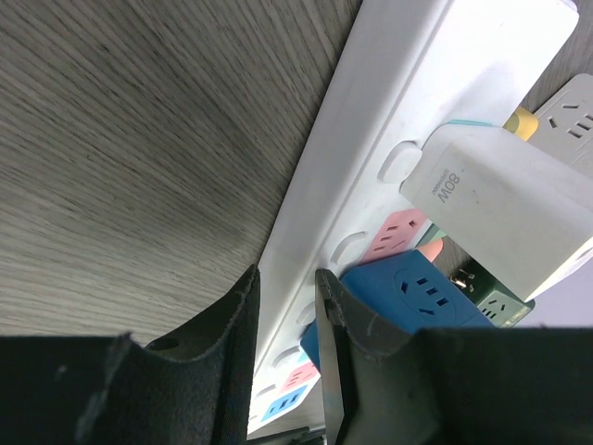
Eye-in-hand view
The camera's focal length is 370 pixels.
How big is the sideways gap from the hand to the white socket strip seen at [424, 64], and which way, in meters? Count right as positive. 0.04
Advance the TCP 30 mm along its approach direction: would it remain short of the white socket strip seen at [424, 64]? Nope
